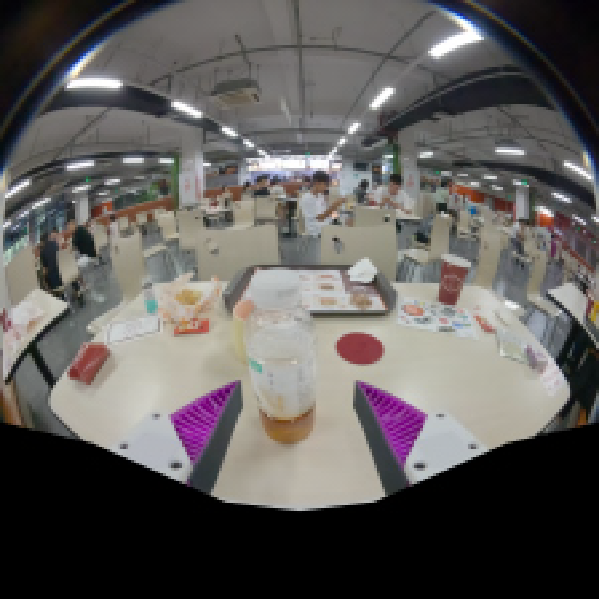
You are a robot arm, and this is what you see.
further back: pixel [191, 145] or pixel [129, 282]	pixel [191, 145]
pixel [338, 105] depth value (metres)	4.418
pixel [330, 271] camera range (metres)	0.735
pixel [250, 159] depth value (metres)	7.044
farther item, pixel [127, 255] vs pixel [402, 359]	pixel [127, 255]
